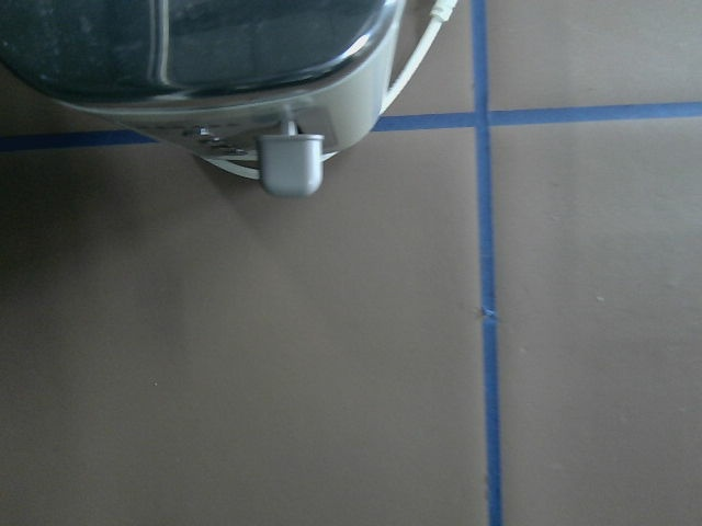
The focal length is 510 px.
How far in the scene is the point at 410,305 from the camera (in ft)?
1.165

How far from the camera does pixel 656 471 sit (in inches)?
14.21

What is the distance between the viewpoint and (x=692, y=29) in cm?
33.8

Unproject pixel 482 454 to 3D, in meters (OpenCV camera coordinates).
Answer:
(0.093, 0.134, 0.362)

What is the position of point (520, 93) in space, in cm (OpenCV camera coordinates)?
(11.4, -11.6, 34.3)

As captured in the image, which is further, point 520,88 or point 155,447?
point 155,447

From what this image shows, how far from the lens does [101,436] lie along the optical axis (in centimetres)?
36.6

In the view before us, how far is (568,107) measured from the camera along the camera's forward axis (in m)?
0.343

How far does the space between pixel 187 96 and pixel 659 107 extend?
1.042 ft

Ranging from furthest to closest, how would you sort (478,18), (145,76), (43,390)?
(43,390) → (478,18) → (145,76)

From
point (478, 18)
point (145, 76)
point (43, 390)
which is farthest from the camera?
point (43, 390)

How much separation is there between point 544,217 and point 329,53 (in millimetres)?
232

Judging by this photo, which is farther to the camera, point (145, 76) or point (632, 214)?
point (632, 214)

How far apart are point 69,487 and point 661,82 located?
0.502 meters

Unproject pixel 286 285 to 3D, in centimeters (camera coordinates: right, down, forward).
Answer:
(-4.5, 1.4, 35.6)

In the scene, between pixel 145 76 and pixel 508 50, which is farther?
pixel 508 50

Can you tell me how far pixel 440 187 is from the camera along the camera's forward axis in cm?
34.9

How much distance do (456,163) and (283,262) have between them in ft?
0.448

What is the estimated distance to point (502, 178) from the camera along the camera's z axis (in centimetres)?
34.8

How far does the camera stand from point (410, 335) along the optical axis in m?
0.357

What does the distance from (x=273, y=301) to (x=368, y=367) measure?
81 mm

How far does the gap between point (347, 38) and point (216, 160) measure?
19.5 cm

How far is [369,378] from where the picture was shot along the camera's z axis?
1.180 ft
